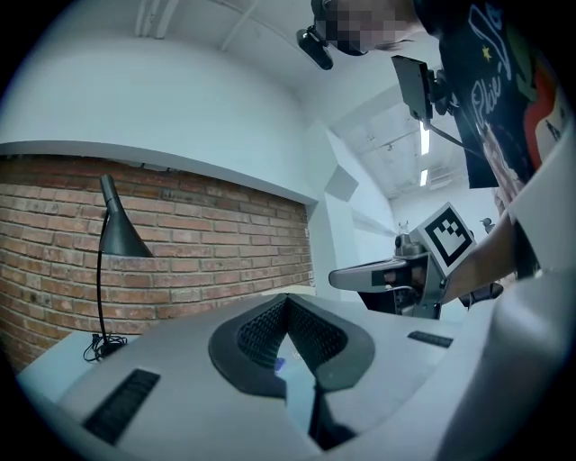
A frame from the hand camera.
The scene depth at the surface at (202, 212) is 53.9 centimetres.
The surface at (365, 285) is at a depth of 14.2 centimetres.
From the camera's viewpoint, the farther of the surface at (275, 105) and the surface at (195, 173) is the surface at (275, 105).
Of the surface at (211, 143) and the surface at (319, 151), the camera is farther from the surface at (319, 151).
The distance from the camera to the surface at (259, 256) is 68.2 centimetres.
